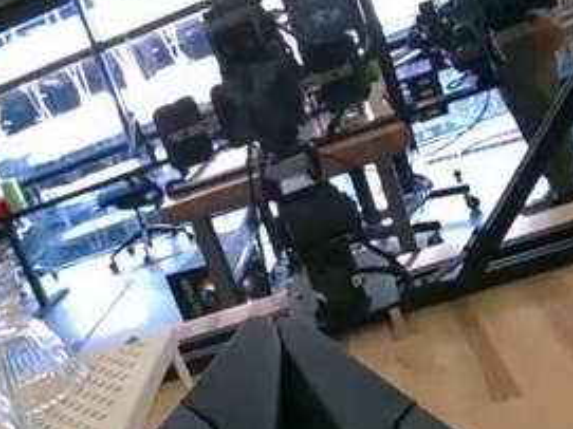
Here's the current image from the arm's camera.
Estimate how far the surface at x=115, y=85 lies from the surface at x=89, y=89 in the physical scene. (in feet) Return JSON. Answer: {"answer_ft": 0.6}
Looking at this photo, is the surface at x=115, y=85 or the surface at x=561, y=102 farther from where the picture was taken? Return JSON. Answer: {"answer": "surface at x=115, y=85"}
How far is the surface at x=567, y=117 away from the surface at x=43, y=51, in feet? Return JSON. Answer: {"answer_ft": 13.7}
Tell me which of the surface at x=43, y=51 and the surface at x=324, y=244 sits nearer to the lens. Return JSON. Answer: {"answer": "surface at x=324, y=244"}
